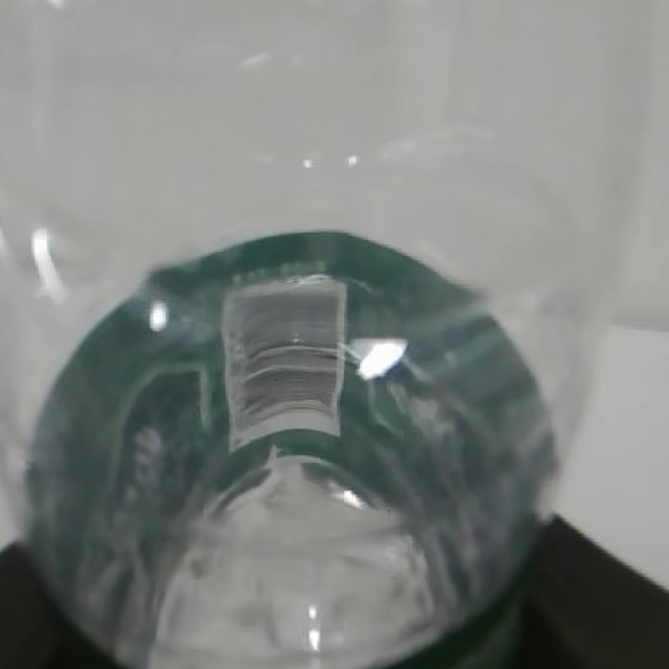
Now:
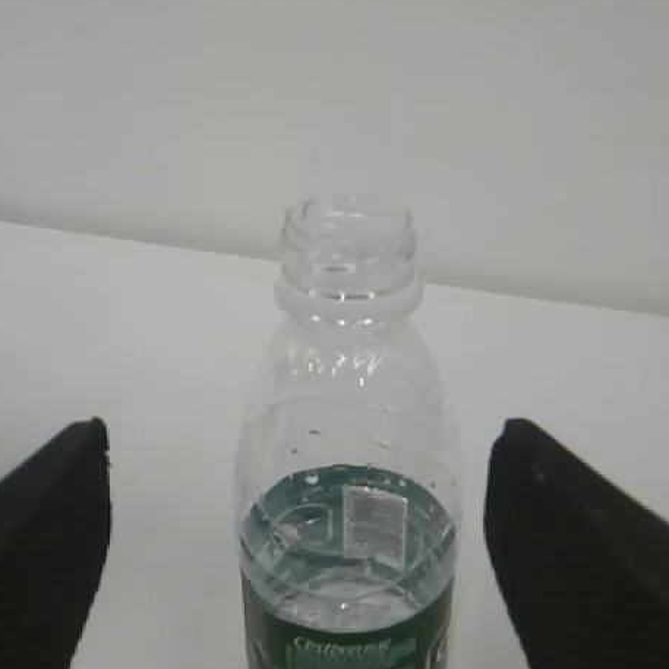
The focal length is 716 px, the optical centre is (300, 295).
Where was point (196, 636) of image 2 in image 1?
out of view
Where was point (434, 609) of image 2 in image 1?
moved
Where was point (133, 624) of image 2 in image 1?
out of view
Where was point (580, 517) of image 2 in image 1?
on the gripper
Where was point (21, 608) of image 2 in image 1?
on the gripper
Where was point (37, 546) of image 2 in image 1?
on the gripper
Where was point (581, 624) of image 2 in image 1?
on the gripper
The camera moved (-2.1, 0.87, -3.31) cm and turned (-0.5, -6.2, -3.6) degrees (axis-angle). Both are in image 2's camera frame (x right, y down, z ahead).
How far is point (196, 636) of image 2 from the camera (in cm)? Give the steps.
In image 1: out of view, so can't triangulate
Depth ≈ 26.1 cm
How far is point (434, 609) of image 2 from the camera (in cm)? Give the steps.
In image 1: it moved, so can't triangulate
Depth ≈ 17.8 cm
